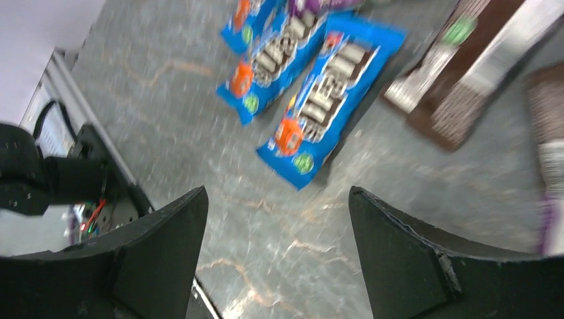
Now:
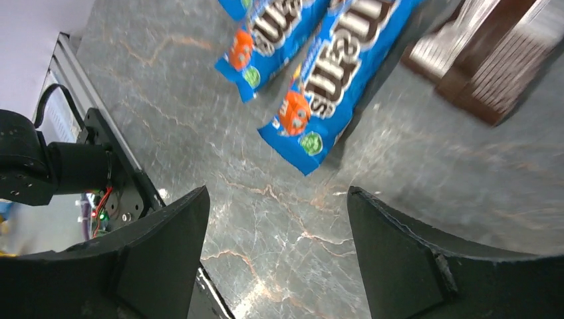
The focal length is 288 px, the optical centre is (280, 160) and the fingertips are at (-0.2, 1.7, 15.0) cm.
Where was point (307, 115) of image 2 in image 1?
[300, 139]
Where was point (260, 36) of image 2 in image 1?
[259, 69]
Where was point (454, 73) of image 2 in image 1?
[419, 110]
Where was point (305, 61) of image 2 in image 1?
[299, 93]
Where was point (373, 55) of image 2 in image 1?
[356, 92]
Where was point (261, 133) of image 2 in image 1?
[259, 153]
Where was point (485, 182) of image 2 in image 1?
[444, 197]
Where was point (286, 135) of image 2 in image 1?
[281, 156]
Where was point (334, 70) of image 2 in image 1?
[323, 102]
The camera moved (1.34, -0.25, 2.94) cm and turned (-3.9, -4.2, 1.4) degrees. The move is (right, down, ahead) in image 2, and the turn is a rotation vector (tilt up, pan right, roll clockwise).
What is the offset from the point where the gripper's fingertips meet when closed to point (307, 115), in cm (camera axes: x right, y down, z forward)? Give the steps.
In image 1: (300, 139)
Lens distortion: small
With the camera's turn undone = (300, 139) rotated by (3.9, 4.2, -1.4) degrees = (321, 118)
Shift in x = 321 − 307 = 14 px
Pixels from centre = 321 − 280 = 41 px
Depth = (focal length × move right − pixels from centre × move ahead) ÷ shift = (288 × 1.34 − 41 × 2.94) ÷ 14 = (385.92 − 120.54) ÷ 14 = 265.38 ÷ 14 = 19.0 cm
Right of the camera = (x − centre x) × depth ÷ focal length = (307 − 280) × 19.0 ÷ 288 = 1.8 cm
Down from the camera = (y − centre y) × depth ÷ focal length = (115 − 160) × 19.0 ÷ 288 = -3.0 cm
From the fingertips = (right, down, depth) − fingertips = (1.8, -3.0, 19.0) − (-0.2, 1.7, 15.0) = (2.0, -4.7, 4.0) cm
Would the fingertips close on that exact spot? no
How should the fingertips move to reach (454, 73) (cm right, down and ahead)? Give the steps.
In image 1: (419, 110)
Lens distortion: small
With the camera's turn undone = (419, 110) rotated by (3.9, 4.2, -1.4) degrees = (447, 83)
Shift in y = 83 − 73 = 10 px
Pixels from centre = 83 − 160 = -77 px
Depth = (focal length × move down − pixels from centre × move ahead) ÷ shift = (288 × (-0.25) − (-77) × 2.94) ÷ 10 = (-72 − (-226.38)) ÷ 10 = 154.38 ÷ 10 = 15.4 cm
Right of the camera = (x − centre x) × depth ÷ focal length = (454 − 280) × 15.4 ÷ 288 = 9.3 cm
Down from the camera = (y − centre y) × depth ÷ focal length = (73 − 160) × 15.4 ÷ 288 = -4.7 cm
From the fingertips = (right, down, depth) − fingertips = (9.3, -4.7, 15.4) − (-0.2, 1.7, 15.0) = (9.5, -6.4, 0.4) cm
Would the fingertips close on that exact spot? no
